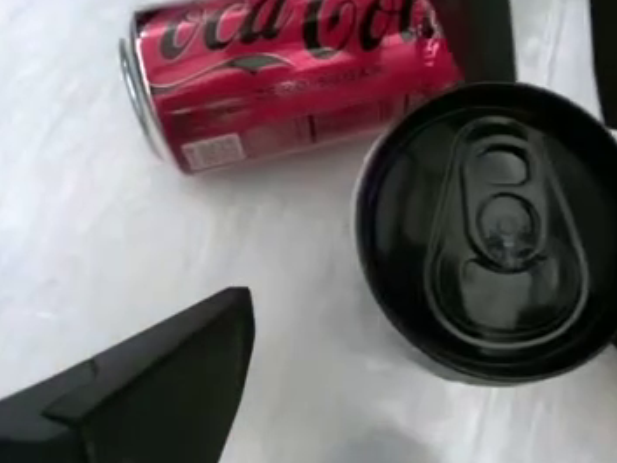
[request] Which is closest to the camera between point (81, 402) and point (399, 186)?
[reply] Point (81, 402)
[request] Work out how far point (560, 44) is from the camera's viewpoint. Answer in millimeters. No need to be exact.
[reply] Approx. 268 millimetres
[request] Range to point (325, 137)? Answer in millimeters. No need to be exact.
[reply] Approx. 220 millimetres
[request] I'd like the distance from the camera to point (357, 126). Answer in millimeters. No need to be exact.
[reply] Approx. 218 millimetres
